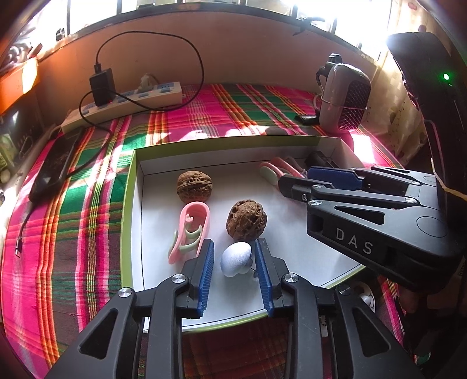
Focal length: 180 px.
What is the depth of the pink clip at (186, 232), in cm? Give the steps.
Real size: about 1.9 cm
Endpoints: (177, 230), (204, 238)
Size in the image = sqrt((204 - 177)^2 + (238 - 230)^2) = 28 px
Depth = focal length * real size / size in the image = 180 * 1.9 / 28 = 12.2 cm
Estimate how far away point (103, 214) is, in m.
0.137
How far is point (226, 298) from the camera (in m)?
0.110
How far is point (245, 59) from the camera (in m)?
0.341
